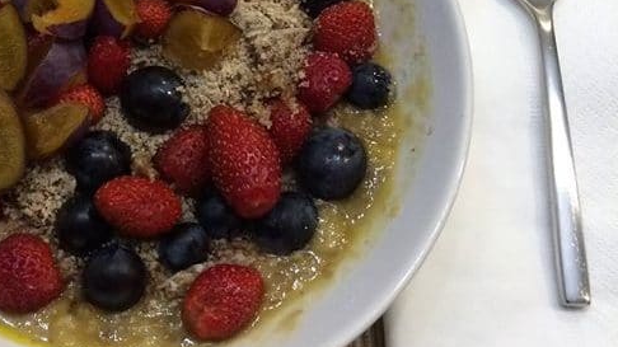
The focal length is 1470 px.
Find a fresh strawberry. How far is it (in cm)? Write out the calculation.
Location: (243, 162)
Opposite edges: (223, 106), (261, 215)
Apparent size = sqrt((261 - 223)^2 + (215 - 106)^2) = 115 px
True size: about 3.2 cm
Distance = focal length * true size / apparent size = 1470 * 3.2 / 115 = 40.9 cm
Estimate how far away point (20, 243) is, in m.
0.403
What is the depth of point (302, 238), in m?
0.408
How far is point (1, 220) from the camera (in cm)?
41.8
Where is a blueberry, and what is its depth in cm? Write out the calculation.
Location: (331, 163)
Opposite edges: (312, 195), (350, 131)
Apparent size = sqrt((350 - 312)^2 + (195 - 131)^2) = 74 px
True size: about 2.1 cm
Distance = focal length * true size / apparent size = 1470 * 2.1 / 74 = 41.7 cm
